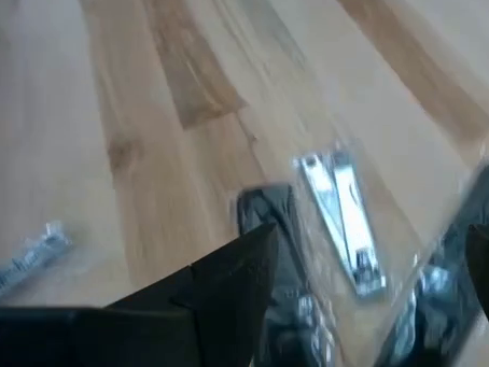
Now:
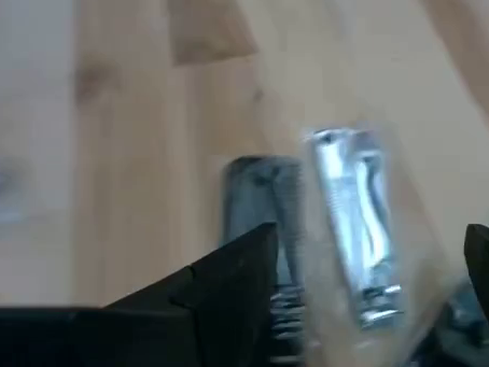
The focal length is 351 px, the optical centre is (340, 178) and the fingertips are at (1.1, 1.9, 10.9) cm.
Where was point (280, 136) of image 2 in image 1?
[274, 167]
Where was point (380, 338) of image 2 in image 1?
[374, 307]
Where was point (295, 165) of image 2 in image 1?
[288, 188]
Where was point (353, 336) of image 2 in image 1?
[353, 308]
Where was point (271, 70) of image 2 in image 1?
[259, 117]
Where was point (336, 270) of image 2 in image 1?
[332, 259]
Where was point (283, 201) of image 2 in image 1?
[284, 217]
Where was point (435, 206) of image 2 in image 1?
[403, 199]
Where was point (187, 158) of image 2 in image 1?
[206, 198]
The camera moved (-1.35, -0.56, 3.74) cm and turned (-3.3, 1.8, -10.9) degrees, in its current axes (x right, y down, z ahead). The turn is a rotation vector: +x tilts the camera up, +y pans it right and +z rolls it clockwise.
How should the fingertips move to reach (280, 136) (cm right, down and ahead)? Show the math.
Match in image 1: (274, 167)
Lens distortion: small
With the camera's turn undone = (274, 167) rotated by (3.3, -1.8, 10.9) degrees = (267, 133)
Parallax in x = 267 − 280 = -13 px
Pixels from centre = 267 − 340 = -73 px
Depth = (focal length × move right − pixels from centre × move ahead) ÷ parallax = (351 × (-1.35) − (-73) × 3.74) ÷ (-13) = (-473.85 − (-273.02)) ÷ (-13) = -200.83 ÷ (-13) = 15.4 cm
Right of the camera = (x − centre x) × depth ÷ focal length = (280 − 340) × 15.4 ÷ 351 = -2.6 cm
Down from the camera = (y − centre y) × depth ÷ focal length = (136 − 178) × 15.4 ÷ 351 = -1.8 cm
From the fingertips = (right, down, depth) − fingertips = (-2.6, -1.8, 15.4) − (1.1, 1.9, 10.9) = (-3.7, -3.7, 4.5) cm
Would closing now pinch that exact spot? no
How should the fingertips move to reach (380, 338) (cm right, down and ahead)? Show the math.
Match in image 1: (374, 307)
Lens distortion: small
With the camera's turn undone = (374, 307) rotated by (3.3, -1.8, 10.9) degrees = (340, 287)
Parallax in y = 287 − 338 = -51 px
Pixels from centre = 287 − 178 = 109 px
Depth = (focal length × move down − pixels from centre × move ahead) ÷ parallax = (351 × (-0.56) − 109 × 3.74) ÷ (-51) = (-196.56 − 407.66) ÷ (-51) = -604.22 ÷ (-51) = 11.8 cm
Right of the camera = (x − centre x) × depth ÷ focal length = (380 − 340) × 11.8 ÷ 351 = 1.3 cm
Down from the camera = (y − centre y) × depth ÷ focal length = (338 − 178) × 11.8 ÷ 351 = 5.4 cm
From the fingertips = (right, down, depth) − fingertips = (1.3, 5.4, 11.8) − (1.1, 1.9, 10.9) = (0.2, 3.5, 0.9) cm
Would closing now pinch that exact spot? no
